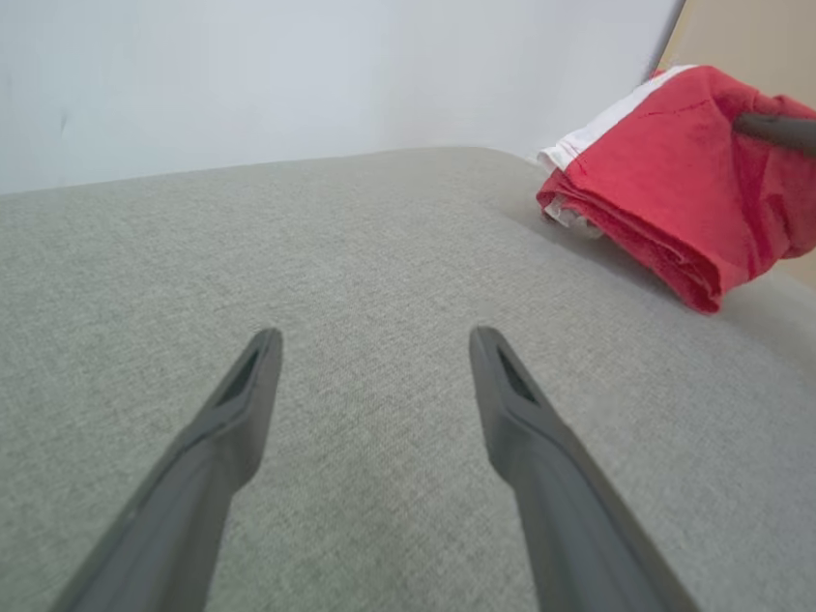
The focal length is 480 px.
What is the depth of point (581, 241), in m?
0.33
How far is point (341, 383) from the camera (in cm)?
15.9
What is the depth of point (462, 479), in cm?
13.7
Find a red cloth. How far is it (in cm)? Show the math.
Location: (715, 204)
Endpoints: (642, 102), (757, 275)
Size in pixels = √((757 − 642)² + (275 − 102)²) = 208 px
True size ≈ 13.2 cm
Depth = focal length × true size ÷ size in pixels = 480 × 13.2 ÷ 208 = 30.5 cm
